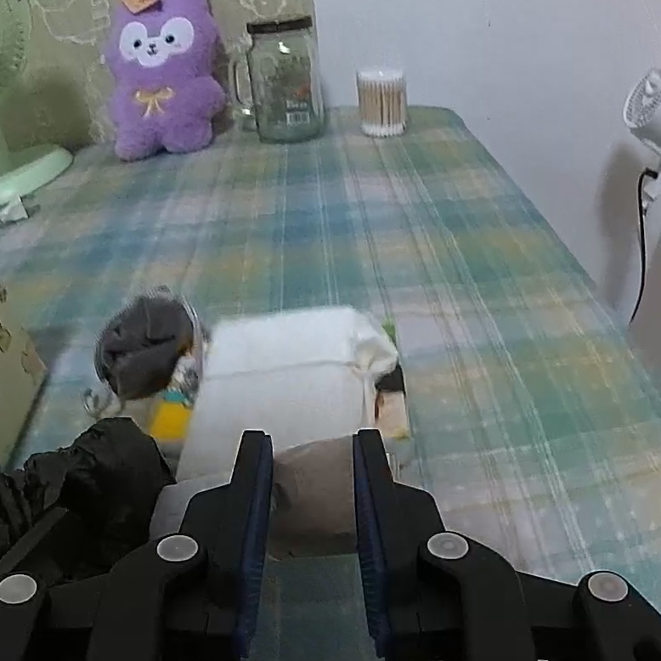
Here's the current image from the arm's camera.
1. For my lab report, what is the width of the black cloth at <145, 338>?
4.0 centimeters
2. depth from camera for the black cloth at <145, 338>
24.8 centimeters
